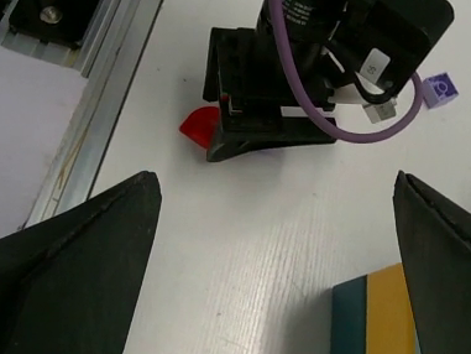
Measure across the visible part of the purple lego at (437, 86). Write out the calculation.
Physical span ~ 3.8 cm
Edge pixels: (434, 75), (444, 105)
Span in pixels = sqrt((444 - 434)**2 + (105 - 75)**2) = 32 px
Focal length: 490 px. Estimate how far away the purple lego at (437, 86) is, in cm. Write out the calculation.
Distance from the camera = focal length * physical span / span in pixels = 490 * 3.8 / 32 = 58.2 cm
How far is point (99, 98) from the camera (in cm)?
46.9
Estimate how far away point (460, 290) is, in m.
0.092
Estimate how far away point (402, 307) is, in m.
0.314
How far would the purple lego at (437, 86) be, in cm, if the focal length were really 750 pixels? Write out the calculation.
Distance from the camera = focal length * physical span / span in pixels = 750 * 3.8 / 32 = 89.1 cm
